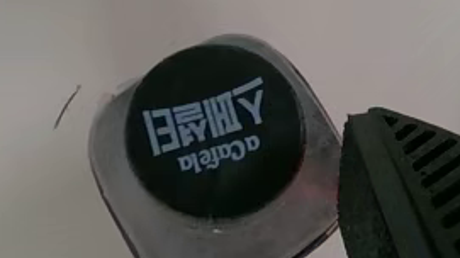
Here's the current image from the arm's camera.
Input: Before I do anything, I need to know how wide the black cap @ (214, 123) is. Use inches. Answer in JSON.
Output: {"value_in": 1.5}
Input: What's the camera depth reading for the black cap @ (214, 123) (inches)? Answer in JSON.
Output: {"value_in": 5.7}
